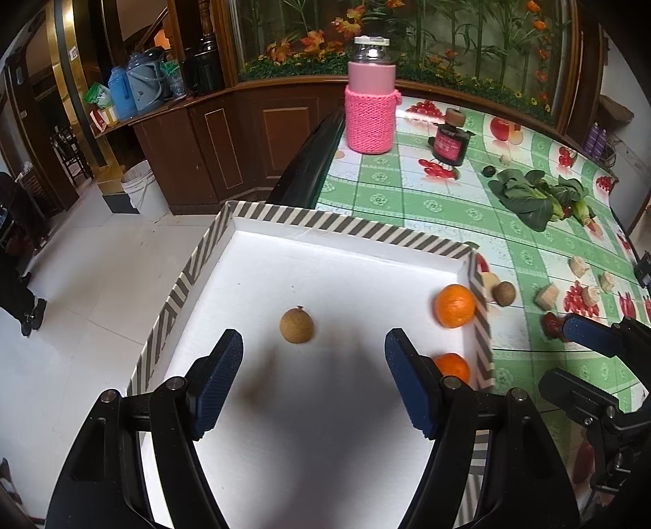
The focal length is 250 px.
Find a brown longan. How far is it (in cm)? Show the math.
Pixel: (297, 326)
Edge pixels: (281, 334), (312, 319)
Size in the image = √((312 − 281)² + (334 − 319)²) = 34 px
True size ≈ 2.3 cm
Distance from the camera = focal length × true size / size in the image = 250 × 2.3 / 34 = 16.9 cm
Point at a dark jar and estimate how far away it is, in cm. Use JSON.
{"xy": [448, 143], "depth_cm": 31.3}
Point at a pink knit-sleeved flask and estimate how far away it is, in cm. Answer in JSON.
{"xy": [370, 98], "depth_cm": 27.7}
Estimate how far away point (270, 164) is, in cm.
130.2
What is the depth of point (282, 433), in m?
0.134
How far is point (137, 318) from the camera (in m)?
1.020
